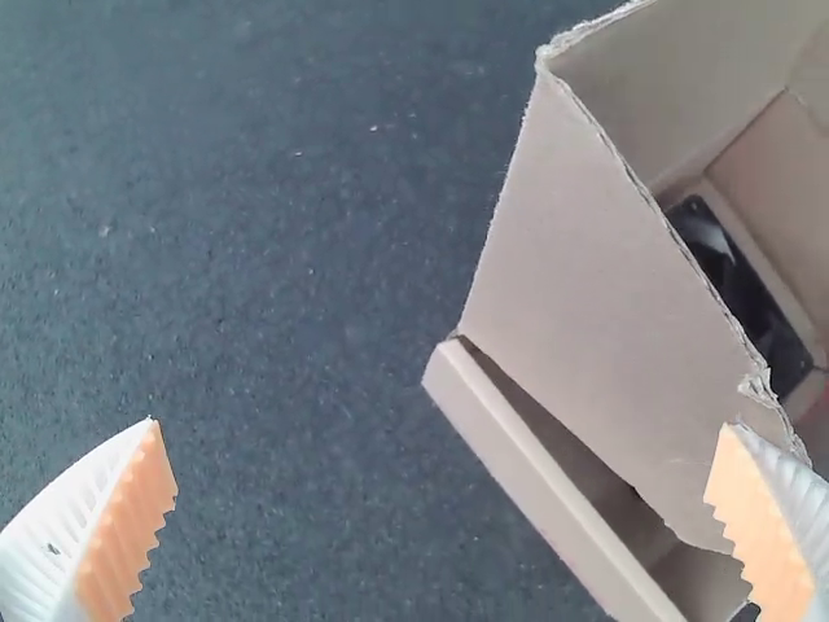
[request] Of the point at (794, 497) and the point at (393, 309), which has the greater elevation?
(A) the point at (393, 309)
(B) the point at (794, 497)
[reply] B
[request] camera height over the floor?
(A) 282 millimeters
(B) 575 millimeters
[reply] A
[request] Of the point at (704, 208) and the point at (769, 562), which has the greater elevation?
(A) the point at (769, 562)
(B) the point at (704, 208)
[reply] A
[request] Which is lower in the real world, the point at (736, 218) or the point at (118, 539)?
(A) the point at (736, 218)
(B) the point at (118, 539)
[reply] A
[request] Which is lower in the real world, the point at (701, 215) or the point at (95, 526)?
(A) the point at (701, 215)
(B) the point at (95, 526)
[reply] A
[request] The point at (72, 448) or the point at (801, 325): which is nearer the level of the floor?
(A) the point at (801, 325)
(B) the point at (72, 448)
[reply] B
